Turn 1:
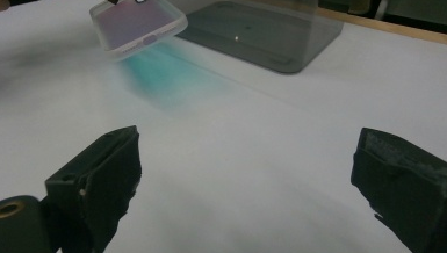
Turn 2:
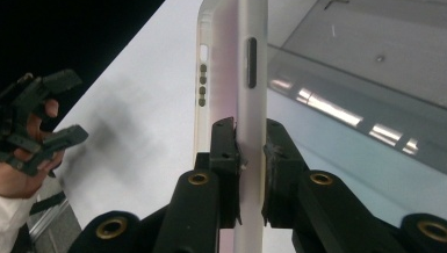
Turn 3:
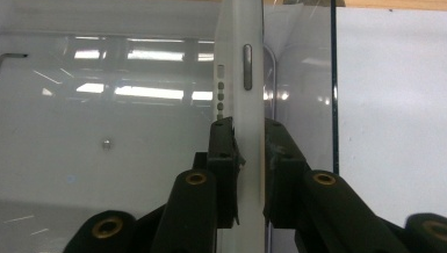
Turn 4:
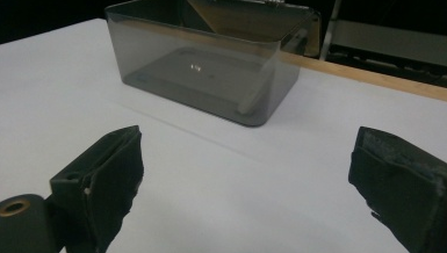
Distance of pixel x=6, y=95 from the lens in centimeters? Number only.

33

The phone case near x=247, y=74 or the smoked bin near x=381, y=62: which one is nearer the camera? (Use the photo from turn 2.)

phone case

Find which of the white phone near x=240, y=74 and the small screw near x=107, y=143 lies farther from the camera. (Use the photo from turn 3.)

small screw

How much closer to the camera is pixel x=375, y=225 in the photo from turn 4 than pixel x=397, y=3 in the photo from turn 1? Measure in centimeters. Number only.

120

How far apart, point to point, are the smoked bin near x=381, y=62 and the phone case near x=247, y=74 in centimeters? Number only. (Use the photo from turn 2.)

25

